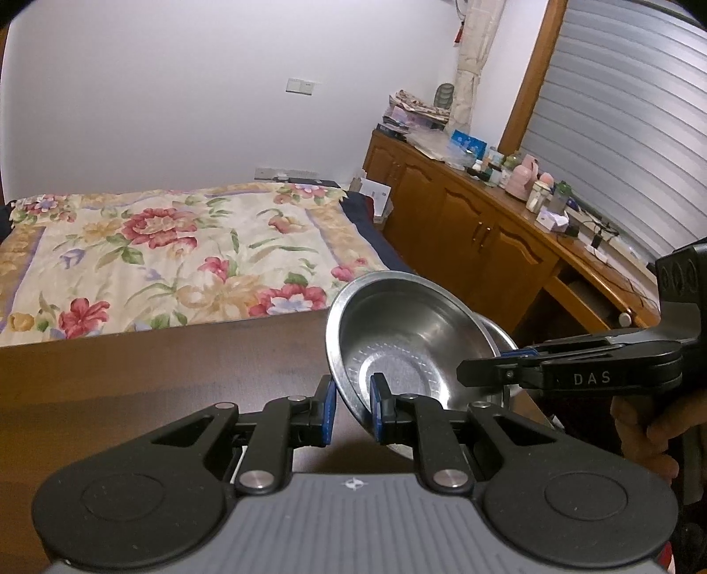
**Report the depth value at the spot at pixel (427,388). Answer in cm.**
about 21.5 cm

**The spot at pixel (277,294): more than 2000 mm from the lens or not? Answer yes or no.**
no

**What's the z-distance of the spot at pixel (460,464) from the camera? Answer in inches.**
about 2.6 in

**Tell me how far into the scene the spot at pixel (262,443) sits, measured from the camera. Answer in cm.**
about 7.5 cm

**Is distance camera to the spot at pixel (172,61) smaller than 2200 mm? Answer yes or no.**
yes

